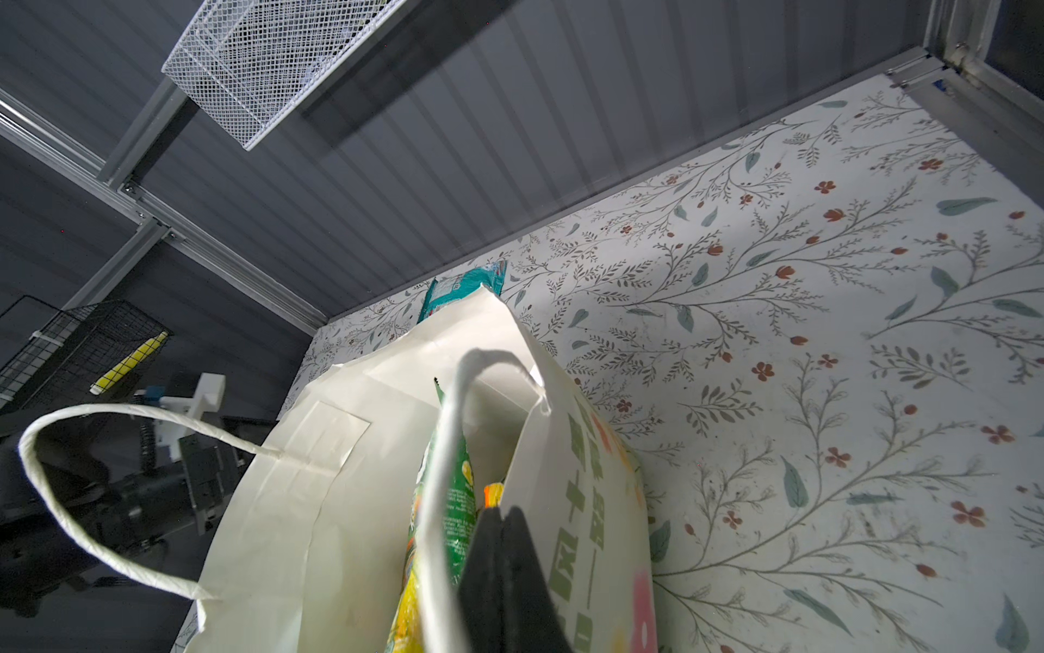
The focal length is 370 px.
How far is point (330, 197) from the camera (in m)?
0.693
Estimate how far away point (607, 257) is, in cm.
51.4
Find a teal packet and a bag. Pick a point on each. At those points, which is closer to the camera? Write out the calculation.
Teal packet: at (451, 289), depth ≈ 63.6 cm
Bag: at (299, 586), depth ≈ 25.4 cm
Depths: 25.4 < 63.6
Closer: bag
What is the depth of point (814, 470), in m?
0.276
